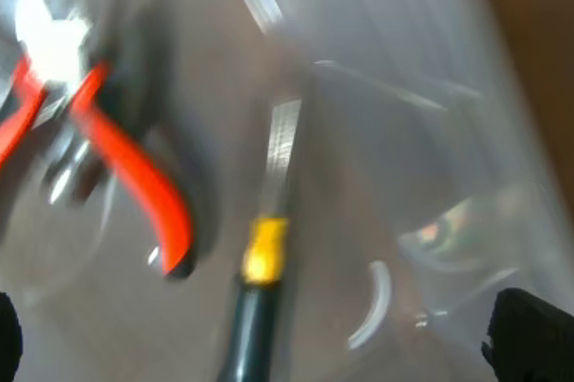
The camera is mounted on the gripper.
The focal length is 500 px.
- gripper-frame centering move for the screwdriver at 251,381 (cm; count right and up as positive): (0.2, -10.1)
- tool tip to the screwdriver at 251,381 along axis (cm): 7.5
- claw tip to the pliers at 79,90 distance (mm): 108
